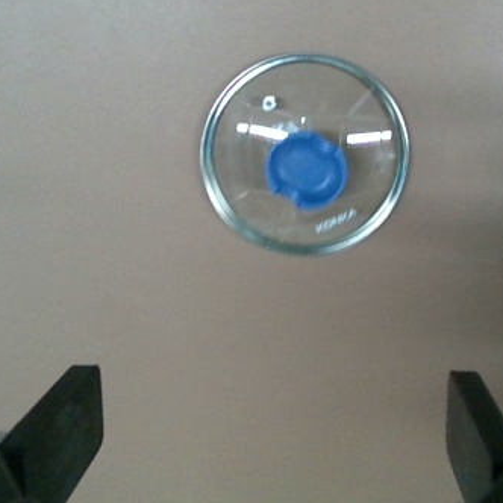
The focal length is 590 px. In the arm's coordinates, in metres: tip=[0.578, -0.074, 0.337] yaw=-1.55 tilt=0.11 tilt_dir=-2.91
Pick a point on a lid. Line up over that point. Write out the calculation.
Lid: at (305, 138)
Spot straight below the gripper: (289, 189)
Offset right in the image ≈ 0.013 m
Offset up in the image ≈ 0.039 m
Image right, in the arm's axes = (cos(yaw), sin(yaw)) = (cos(-1.55), sin(-1.55)) = (0.021, -1.000)
Image up, in the arm's axes = (-sin(yaw), cos(yaw)) = (1.000, 0.021)
Move = offset right × image right + offset up × image up = 0.013 × (0.021, -1.000) + 0.039 × (1.000, 0.021) = (0.039, -0.012) m
New position = tip + move = (0.578, -0.074) + (0.039, -0.012) = (0.617, -0.086) m
Distance to move = √(0.039² + (-0.012)²) = 0.041 m
Lined up before moving (within 0.02 m)? 0.041 ≥ 0.02, so no
